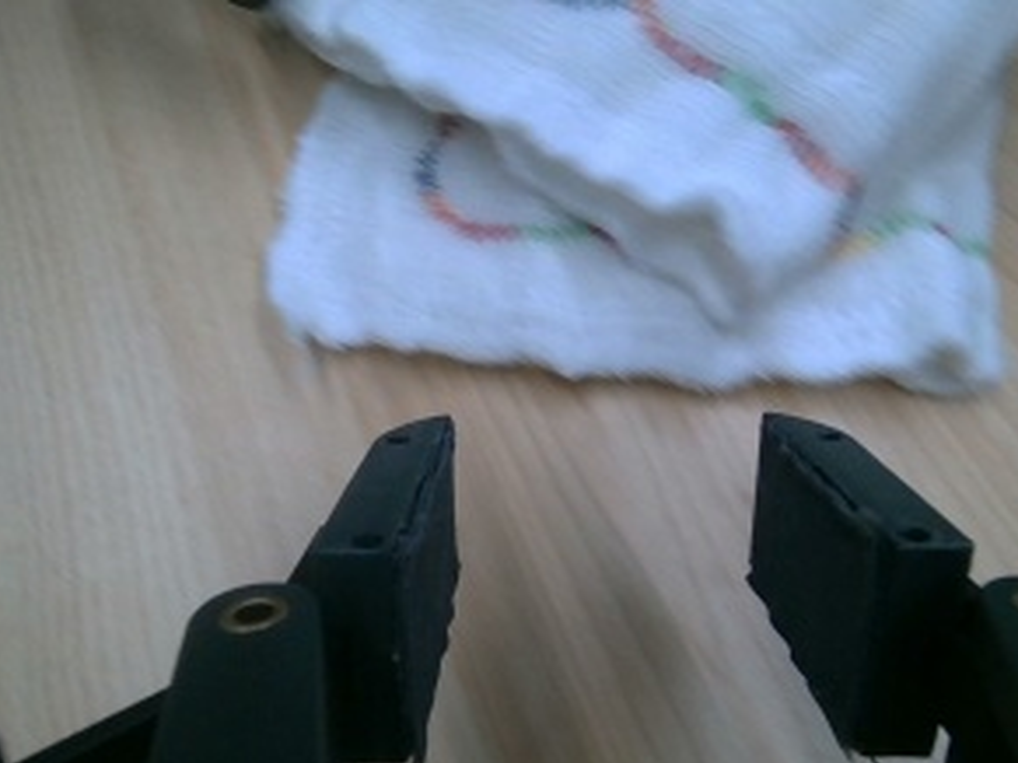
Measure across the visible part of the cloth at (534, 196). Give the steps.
Actual size ≈ 14.7 cm
Opposite edges: (288, 196), (988, 196)
Size in pixels = 988 − 288 = 700 px
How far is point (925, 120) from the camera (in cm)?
14.6
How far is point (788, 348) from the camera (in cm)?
14.3
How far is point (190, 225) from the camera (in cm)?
15.0
